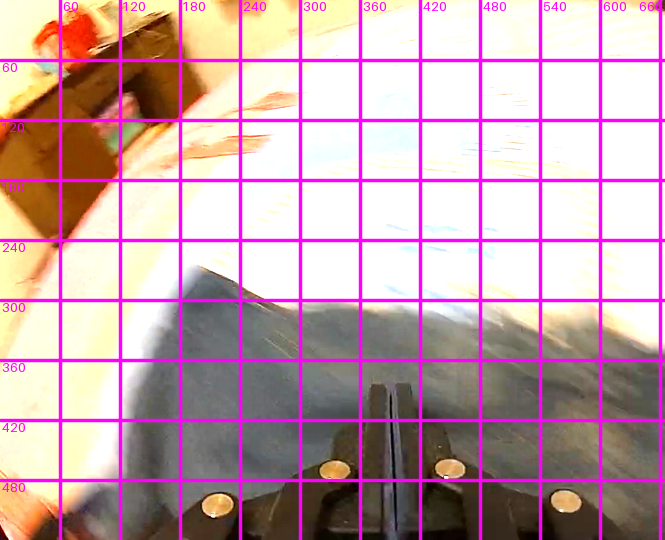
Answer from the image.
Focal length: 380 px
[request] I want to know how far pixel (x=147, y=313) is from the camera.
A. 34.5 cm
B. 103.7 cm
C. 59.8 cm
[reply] A
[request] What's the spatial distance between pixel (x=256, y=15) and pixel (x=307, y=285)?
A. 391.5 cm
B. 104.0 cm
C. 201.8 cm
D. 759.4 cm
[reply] C
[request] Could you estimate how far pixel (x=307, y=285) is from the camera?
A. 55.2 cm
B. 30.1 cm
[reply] B
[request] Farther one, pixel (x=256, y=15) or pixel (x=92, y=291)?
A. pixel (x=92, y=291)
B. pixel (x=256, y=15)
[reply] B
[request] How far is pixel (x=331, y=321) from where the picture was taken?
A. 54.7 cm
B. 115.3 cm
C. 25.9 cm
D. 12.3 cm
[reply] C
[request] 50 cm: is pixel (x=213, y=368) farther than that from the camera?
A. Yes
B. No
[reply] B
